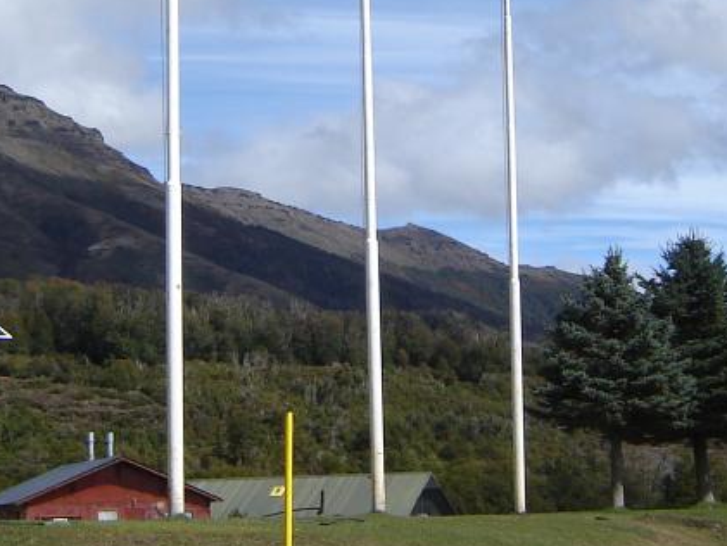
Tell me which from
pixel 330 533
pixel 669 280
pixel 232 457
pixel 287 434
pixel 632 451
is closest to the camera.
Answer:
pixel 287 434

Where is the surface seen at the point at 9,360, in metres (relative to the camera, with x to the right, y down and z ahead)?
(-15.99, 3.92, 77.64)

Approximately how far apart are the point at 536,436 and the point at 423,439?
819cm

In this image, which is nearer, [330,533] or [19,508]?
[330,533]

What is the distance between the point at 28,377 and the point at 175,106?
52.8m

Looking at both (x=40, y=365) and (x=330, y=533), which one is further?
(x=40, y=365)

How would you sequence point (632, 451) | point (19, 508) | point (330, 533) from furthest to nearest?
point (632, 451) → point (19, 508) → point (330, 533)

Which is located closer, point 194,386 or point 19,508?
point 19,508

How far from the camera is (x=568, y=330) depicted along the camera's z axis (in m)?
44.6

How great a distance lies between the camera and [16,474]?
178 feet

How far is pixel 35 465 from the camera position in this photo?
2228 inches

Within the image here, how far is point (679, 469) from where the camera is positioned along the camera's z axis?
217 ft

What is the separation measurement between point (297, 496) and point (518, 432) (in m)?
11.6

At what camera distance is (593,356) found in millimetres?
44339

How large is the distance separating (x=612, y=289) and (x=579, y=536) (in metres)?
18.8

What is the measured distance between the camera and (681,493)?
58.5m

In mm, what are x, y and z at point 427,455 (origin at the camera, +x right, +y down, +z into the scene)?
(2448, 6970, 66919)

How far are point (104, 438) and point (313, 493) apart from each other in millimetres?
20818

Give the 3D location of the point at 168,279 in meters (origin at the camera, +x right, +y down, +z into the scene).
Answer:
(-2.69, 0.08, 23.68)

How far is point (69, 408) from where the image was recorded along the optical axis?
68.2m

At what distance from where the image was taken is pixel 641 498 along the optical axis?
58.5 metres

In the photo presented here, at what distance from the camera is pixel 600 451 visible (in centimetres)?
7297

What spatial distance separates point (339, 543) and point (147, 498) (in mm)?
20501
